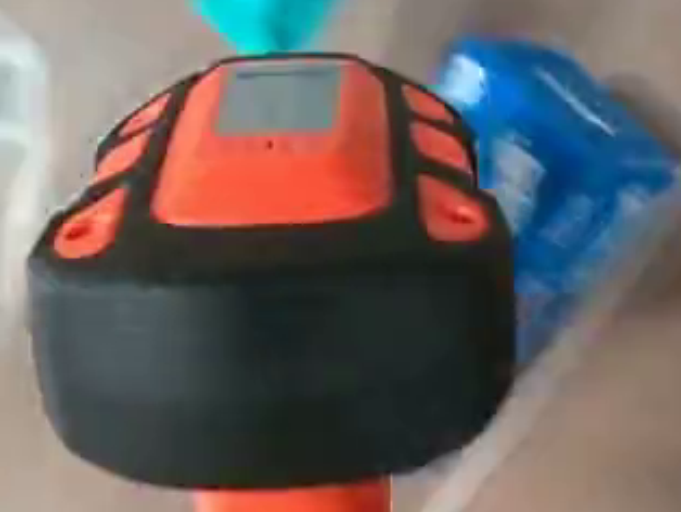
What's the camera's distance to point 612,77?
Around 0.301 m

What's the camera's distance to point 365,163?
Around 0.100 m

What's the camera's distance to point 228,222?
Around 0.089 m

What's the camera's distance to point 584,131?
Around 0.246 m

What's the camera's distance to point 669,402?
Around 0.300 m

